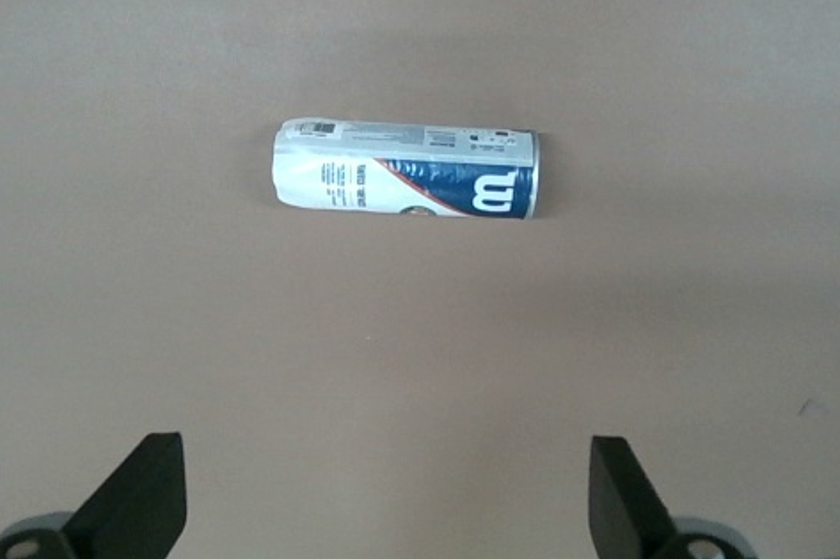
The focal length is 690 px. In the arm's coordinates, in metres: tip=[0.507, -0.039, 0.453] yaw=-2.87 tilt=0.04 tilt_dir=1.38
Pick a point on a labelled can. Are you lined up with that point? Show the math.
Labelled can: pixel (411, 169)
Spot straight below the gripper: (429, 220)
Gap right in the image: about -0.012 m
Gap up in the image: about 0.050 m
Image right, in the arm's axes = (cos(yaw), sin(yaw)) = (cos(-2.87), sin(-2.87)) = (-0.963, -0.268)
Image up, in the arm's axes = (-sin(yaw), cos(yaw)) = (0.268, -0.963)
Move = gap right * image right + gap up * image up = -0.012 * (-0.963, -0.268) + 0.050 * (0.268, -0.963) = (0.025, -0.045) m
Goal = tip + move = (0.507, -0.039) + (0.025, -0.045) = (0.532, -0.084) m
Length of the move = sqrt(0.025^2 + (-0.045)^2) = 0.051 m
Lined up (within 0.02 m)? 0.051 >= 0.02, so no
